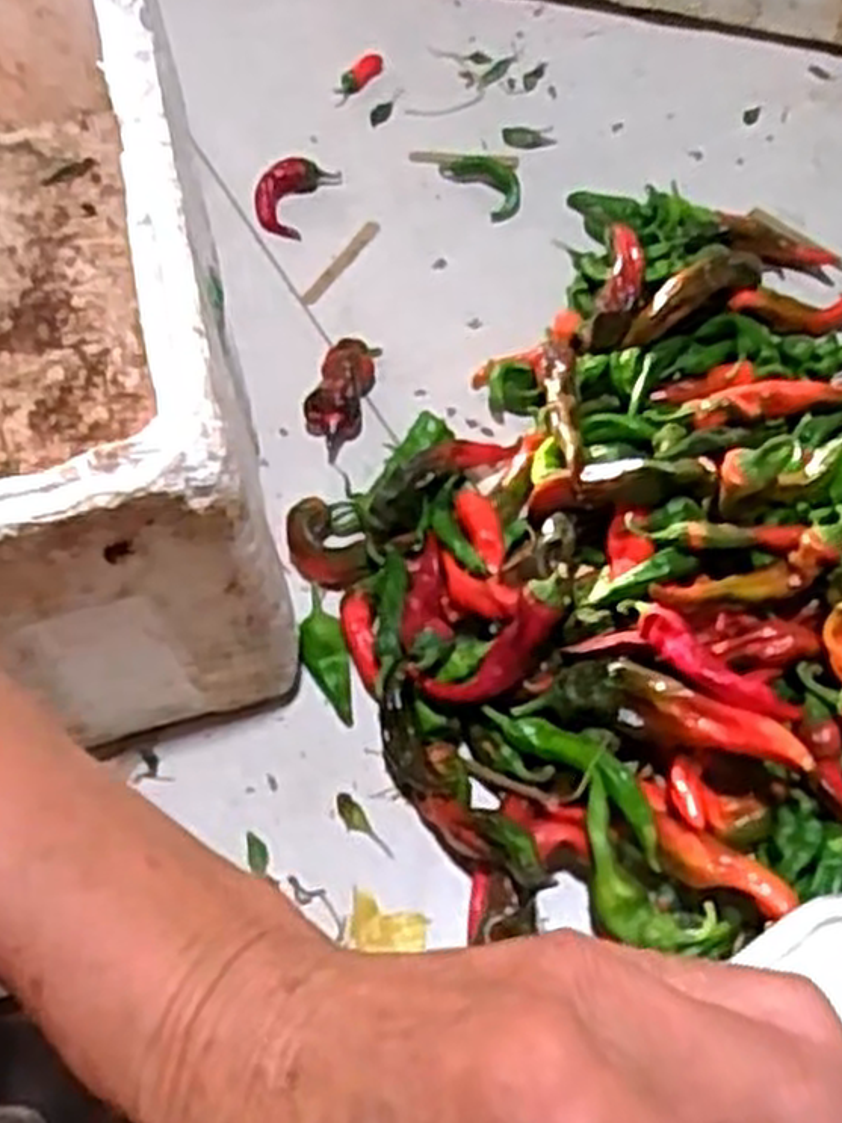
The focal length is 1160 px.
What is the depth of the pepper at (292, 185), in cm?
92.3
